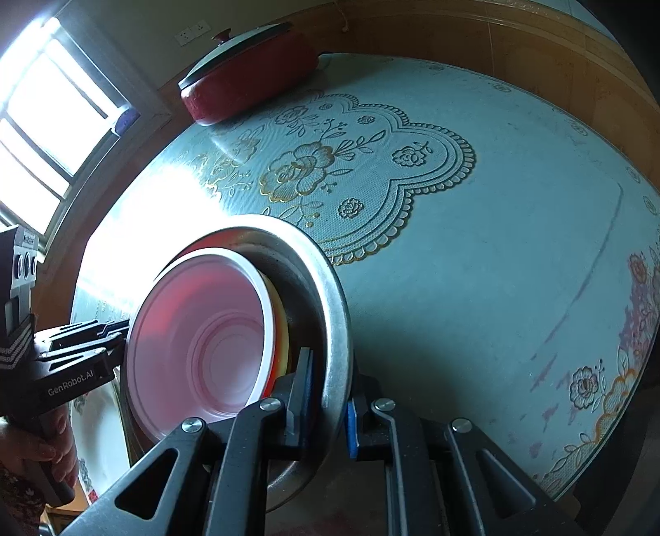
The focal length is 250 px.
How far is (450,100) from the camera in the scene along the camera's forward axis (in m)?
0.218

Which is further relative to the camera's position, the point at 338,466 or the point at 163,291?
the point at 163,291

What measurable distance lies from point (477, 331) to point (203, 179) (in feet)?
1.252

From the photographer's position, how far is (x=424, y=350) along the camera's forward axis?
132 millimetres

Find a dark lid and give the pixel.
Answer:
[237,49]

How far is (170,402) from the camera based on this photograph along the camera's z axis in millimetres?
141

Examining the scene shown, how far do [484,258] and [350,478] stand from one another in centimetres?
15.5

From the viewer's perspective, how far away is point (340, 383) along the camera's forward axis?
88 millimetres

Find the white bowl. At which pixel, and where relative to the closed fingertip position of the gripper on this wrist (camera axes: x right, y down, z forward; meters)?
(198, 338), offset (-0.089, -0.001, 0.030)

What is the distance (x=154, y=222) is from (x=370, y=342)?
38.7 cm

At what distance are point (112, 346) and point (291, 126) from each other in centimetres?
32.8

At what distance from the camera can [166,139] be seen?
93.6 centimetres

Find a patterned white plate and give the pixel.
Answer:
(99, 417)

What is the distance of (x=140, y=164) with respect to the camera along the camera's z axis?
0.940 m

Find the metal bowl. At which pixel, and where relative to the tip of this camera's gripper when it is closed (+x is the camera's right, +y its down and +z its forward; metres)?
(314, 264), offset (-0.006, -0.046, -0.020)

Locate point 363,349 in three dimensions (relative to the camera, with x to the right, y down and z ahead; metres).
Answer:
(0.022, 0.036, 0.145)

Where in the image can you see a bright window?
(41,103)

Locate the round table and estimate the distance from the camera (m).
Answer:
(495, 248), 0.138 m

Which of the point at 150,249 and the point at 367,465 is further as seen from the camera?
the point at 150,249

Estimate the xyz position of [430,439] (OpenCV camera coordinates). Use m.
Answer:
(0.034, 0.049, 0.066)

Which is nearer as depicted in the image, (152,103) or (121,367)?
(121,367)

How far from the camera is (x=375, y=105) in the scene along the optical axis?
255mm

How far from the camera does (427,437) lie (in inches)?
2.64
